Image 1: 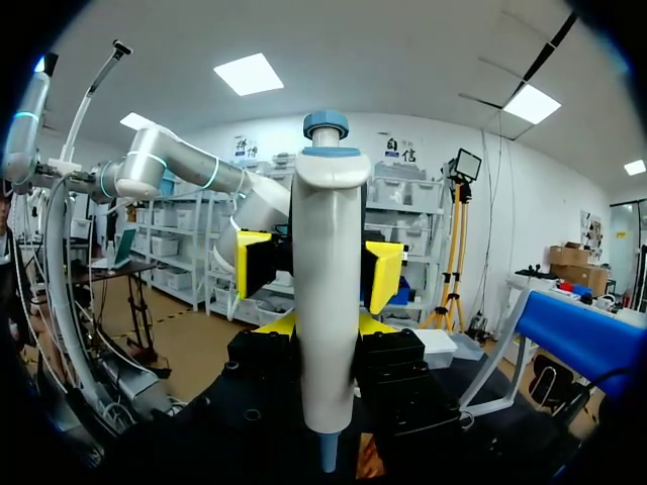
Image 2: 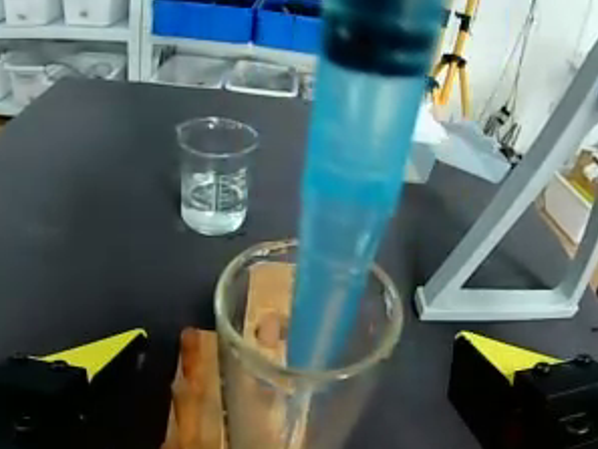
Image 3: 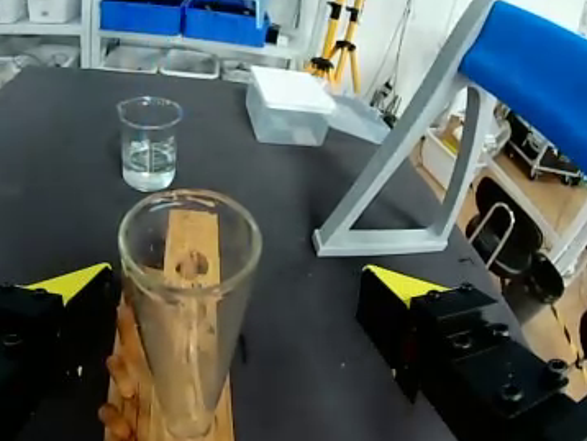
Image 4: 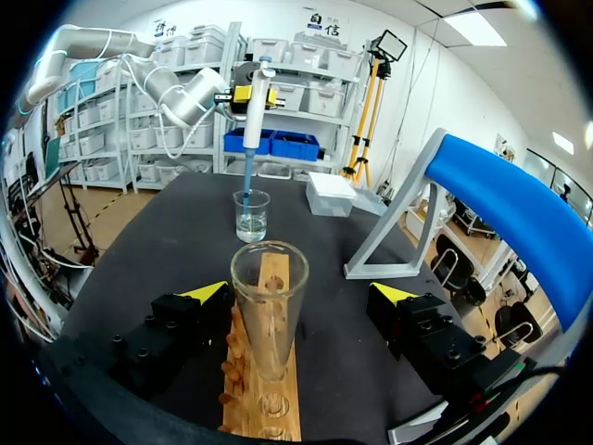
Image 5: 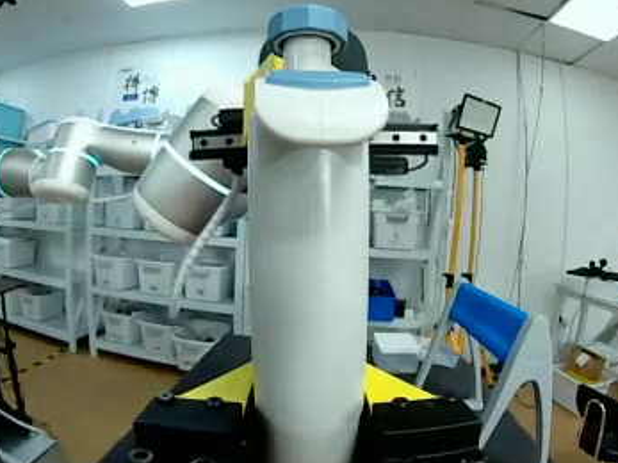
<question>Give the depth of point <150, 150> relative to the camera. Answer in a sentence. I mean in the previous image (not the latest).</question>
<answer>The picture puts point <150, 150> at a depth of 1.51 metres.</answer>
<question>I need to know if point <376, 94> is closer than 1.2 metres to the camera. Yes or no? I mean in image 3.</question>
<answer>No</answer>
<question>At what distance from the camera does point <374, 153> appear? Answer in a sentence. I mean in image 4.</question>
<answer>Relative to the camera, point <374, 153> sits at a depth of 2.26 metres.</answer>
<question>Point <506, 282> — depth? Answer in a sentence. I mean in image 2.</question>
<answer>As far as I can tell, point <506, 282> is 0.37 metres from the camera.</answer>
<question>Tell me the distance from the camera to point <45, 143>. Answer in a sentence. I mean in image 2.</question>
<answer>In camera coordinates, point <45, 143> has a depth of 0.43 metres.</answer>
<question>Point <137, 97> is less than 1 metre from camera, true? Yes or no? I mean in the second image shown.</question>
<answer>Yes</answer>
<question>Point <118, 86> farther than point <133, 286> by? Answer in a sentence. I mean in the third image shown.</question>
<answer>The distance from the camera to point <118, 86> exceeds that to point <133, 286> by 0.43 metres.</answer>
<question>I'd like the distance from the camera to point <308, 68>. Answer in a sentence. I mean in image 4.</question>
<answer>The z-distance from the camera to point <308, 68> is 1.27 metres.</answer>
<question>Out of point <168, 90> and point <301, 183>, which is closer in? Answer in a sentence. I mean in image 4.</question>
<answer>Of point <168, 90> and point <301, 183>, the shallower in depth is point <168, 90>.</answer>
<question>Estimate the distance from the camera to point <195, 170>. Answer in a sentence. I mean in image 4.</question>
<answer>Relative to the camera, point <195, 170> sits at a depth of 1.79 metres.</answer>
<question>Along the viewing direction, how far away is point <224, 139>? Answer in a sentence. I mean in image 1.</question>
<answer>The estimated depth of point <224, 139> from the camera is 2.68 metres.</answer>
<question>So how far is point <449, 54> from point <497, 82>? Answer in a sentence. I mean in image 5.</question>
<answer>A straight line from point <449, 54> to point <497, 82> would be 0.46 metres long.</answer>
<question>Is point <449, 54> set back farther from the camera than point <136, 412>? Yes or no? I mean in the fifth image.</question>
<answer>Yes</answer>
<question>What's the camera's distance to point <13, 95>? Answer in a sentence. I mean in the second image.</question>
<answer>Measured from the camera, point <13, 95> is 1.78 metres away.</answer>
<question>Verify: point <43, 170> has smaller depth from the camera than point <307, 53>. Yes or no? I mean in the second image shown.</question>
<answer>Yes</answer>
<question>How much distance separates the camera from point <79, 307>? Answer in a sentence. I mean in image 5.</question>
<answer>The camera sees point <79, 307> at a depth of 2.50 metres.</answer>
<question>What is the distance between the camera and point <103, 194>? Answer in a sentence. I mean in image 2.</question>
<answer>Seen from the camera, point <103, 194> lies at a depth of 0.38 metres.</answer>
